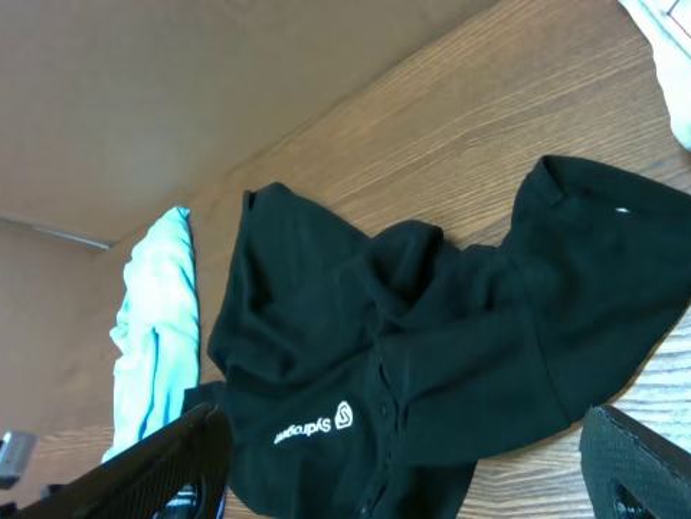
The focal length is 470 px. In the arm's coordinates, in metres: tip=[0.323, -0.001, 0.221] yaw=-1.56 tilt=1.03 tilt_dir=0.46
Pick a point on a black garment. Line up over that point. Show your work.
Black garment: pixel (468, 343)
Where the gripper would land: (645, 466)
Gap right in the picture ≈ -0.081 m
Gap up in the picture ≈ 0.072 m
Picture right, in the arm's axes = (cos(yaw), sin(yaw)) = (cos(-1.56), sin(-1.56)) = (0.011, -1.000)
Picture up, in the arm's axes = (-sin(yaw), cos(yaw)) = (1.000, 0.011)
Move = gap right × picture right + gap up × picture up = -0.081 × (0.011, -1.000) + 0.072 × (1.000, 0.011) = (0.071, 0.082) m
New position = tip + move = (0.323, -0.001) + (0.071, 0.082) = (0.394, 0.081) m
Distance to move = √(0.071² + 0.082²) = 0.108 m
Already lined up (within 0.02 m)? 0.108 ≥ 0.02, so no
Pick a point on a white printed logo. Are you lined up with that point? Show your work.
White printed logo: pixel (320, 426)
Where the gripper would land: (645, 466)
Gap right in the picture ≈ -0.256 m
Gap up in the picture ≈ 0.035 m
Picture right, in the arm's axes = (cos(yaw), sin(yaw)) = (cos(-1.56), sin(-1.56)) = (0.011, -1.000)
Picture up, in the arm's axes = (-sin(yaw), cos(yaw)) = (1.000, 0.011)
Move = gap right × picture right + gap up × picture up = -0.256 × (0.011, -1.000) + 0.035 × (1.000, 0.011) = (0.032, 0.256) m
New position = tip + move = (0.323, -0.001) + (0.032, 0.256) = (0.355, 0.255) m
Distance to move = √(0.032² + 0.256²) = 0.258 m
Lined up (within 0.02 m)? 0.258 ≥ 0.02, so no
